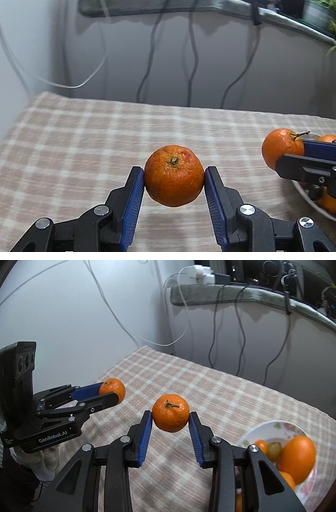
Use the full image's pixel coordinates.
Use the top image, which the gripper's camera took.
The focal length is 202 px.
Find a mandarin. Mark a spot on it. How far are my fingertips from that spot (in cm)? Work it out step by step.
Where the fingertips would meet: at (173, 173), depth: about 13.1 cm
Mandarin: at (174, 180), depth: about 10.8 cm
Forward = object depth - fingertip depth = 10.8 - 13.1 = -2.3 cm
Right of the fingertips: about 0.0 cm
Down from the fingertips: about -0.2 cm
Distance = sqrt(forward^2 + right^2 + down^2) = sqrt((-2.3)^2 + 0.0^2 + (-0.2)^2) = 2.3 cm
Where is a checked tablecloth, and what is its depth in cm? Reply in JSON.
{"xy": [80, 138], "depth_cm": 25.7}
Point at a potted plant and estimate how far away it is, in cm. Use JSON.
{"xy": [325, 1], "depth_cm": 41.9}
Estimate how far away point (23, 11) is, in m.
0.223
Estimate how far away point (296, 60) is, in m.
0.509
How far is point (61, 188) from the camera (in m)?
0.194
